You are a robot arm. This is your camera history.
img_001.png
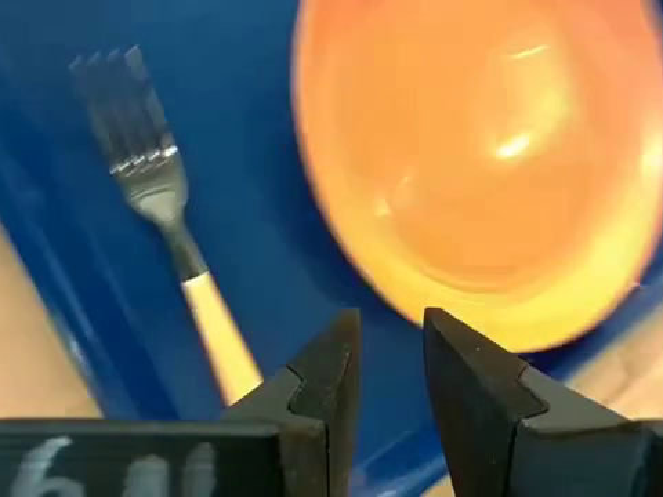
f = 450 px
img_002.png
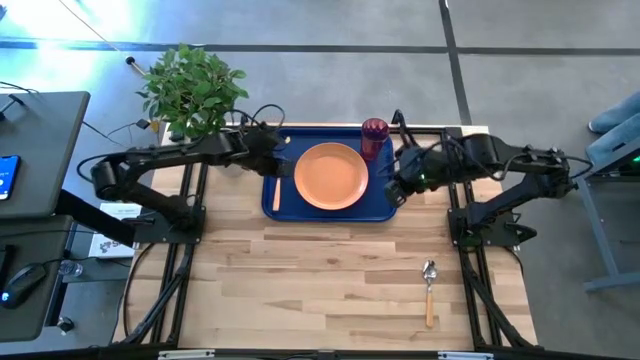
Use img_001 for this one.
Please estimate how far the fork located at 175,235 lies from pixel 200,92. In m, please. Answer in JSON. {"value_m": 0.065}
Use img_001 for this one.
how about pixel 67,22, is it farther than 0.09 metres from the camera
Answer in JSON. {"value": true}
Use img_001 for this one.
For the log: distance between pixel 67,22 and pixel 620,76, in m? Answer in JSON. {"value_m": 0.306}
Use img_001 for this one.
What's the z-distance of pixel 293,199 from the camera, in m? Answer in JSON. {"value_m": 0.219}
